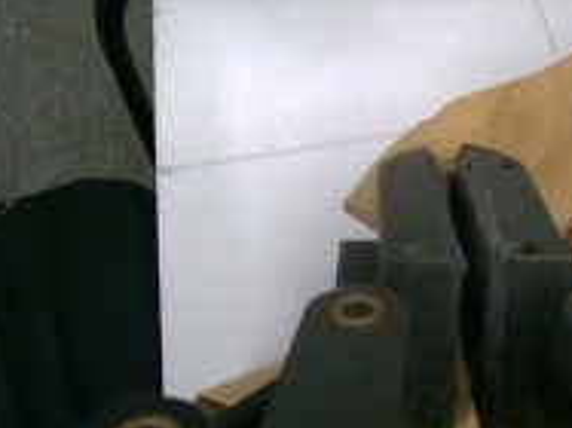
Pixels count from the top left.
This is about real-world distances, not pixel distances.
Straight-line distance, point (478, 221) to point (527, 59): 0.101 m.
The distance between the lens and point (420, 93) is 0.168 m.
Along the camera's viewing axis, point (10, 126) is 0.966 m out.
Checking point (108, 313) against point (527, 59), the farther from the camera turns out to be point (108, 313).
Point (478, 221) is at a depth of 0.085 m.
From point (81, 200) to point (420, 93) it is 0.187 m.
